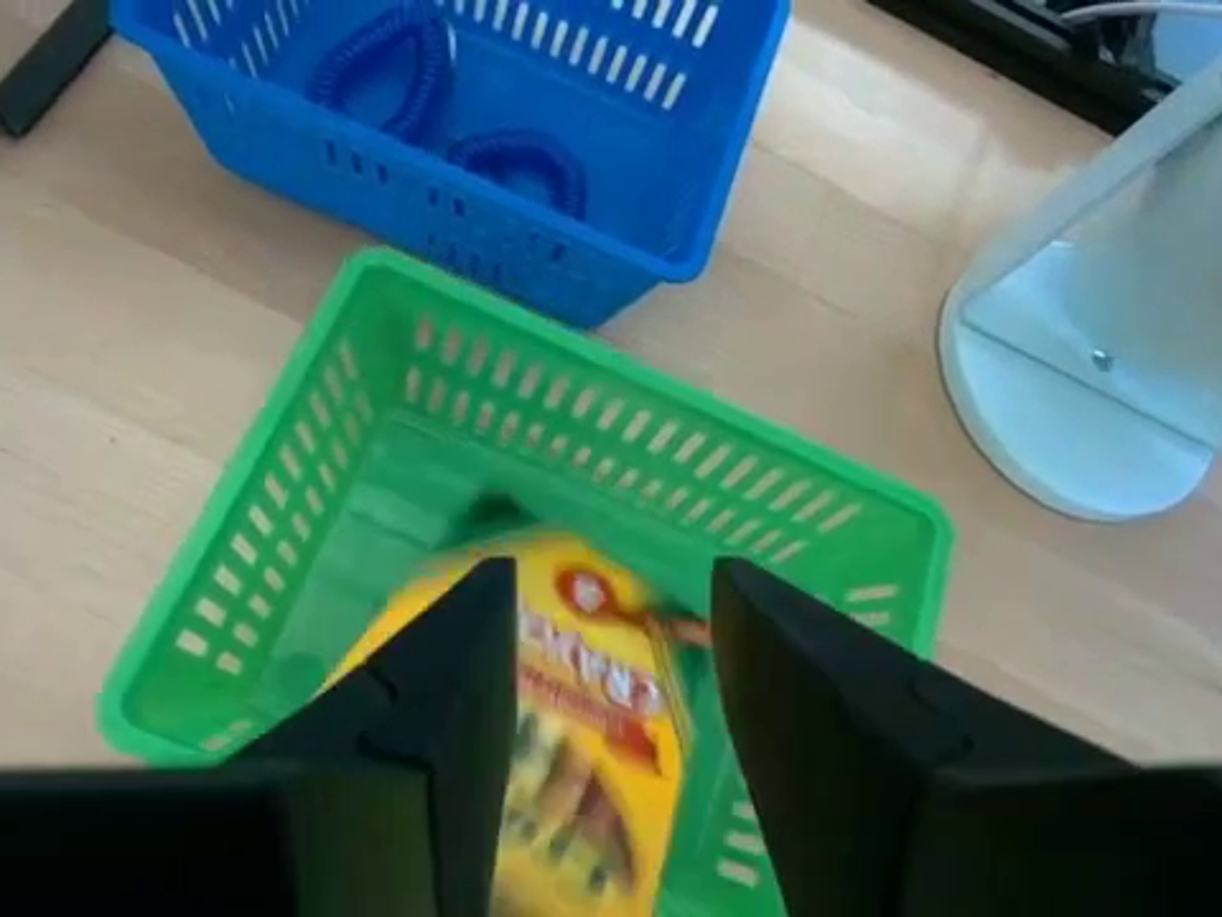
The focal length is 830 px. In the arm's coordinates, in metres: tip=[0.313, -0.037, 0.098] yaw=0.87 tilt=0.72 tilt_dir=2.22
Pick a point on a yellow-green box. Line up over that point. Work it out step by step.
Yellow-green box: at (589, 689)
Going straight down, the gripper lands at: (534, 650)
Gap right in the image ≈ 0.012 m
Gap up in the image ≈ -0.008 m
Image right, in the arm's axes = (cos(yaw), sin(yaw)) = (cos(0.87), sin(0.87)) = (0.645, 0.764)
Image up, in the arm's axes = (-sin(yaw), cos(yaw)) = (-0.764, 0.645)
Move = gap right * image right + gap up * image up = 0.012 * (0.645, 0.764) + (-0.008) * (-0.764, 0.645) = (0.014, 0.004) m
Goal = tip + move = (0.313, -0.037) + (0.014, 0.004) = (0.327, -0.033) m
Distance to move = sqrt(0.014^2 + 0.004^2) = 0.015 m
Lined up already (within 0.02 m)? 0.015 < 0.02, so yes
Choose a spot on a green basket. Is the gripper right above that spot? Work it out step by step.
Green basket: at (372, 436)
Going straight down, the gripper lands at: (534, 650)
Gap right in the image ≈ -0.037 m
Gap up in the image ≈ 0.060 m
Image right, in the arm's axes = (cos(yaw), sin(yaw)) = (cos(0.87), sin(0.87)) = (0.645, 0.764)
Image up, in the arm's axes = (-sin(yaw), cos(yaw)) = (-0.764, 0.645)
Move = gap right * image right + gap up * image up = -0.037 * (0.645, 0.764) + 0.060 * (-0.764, 0.645) = (-0.070, 0.010) m
Goal = tip + move = (0.313, -0.037) + (-0.070, 0.010) = (0.243, -0.027) m
Distance to move = sqrt((-0.070)^2 + 0.010^2) = 0.071 m
Lined up (within 0.02 m)? 0.071 >= 0.02, so no
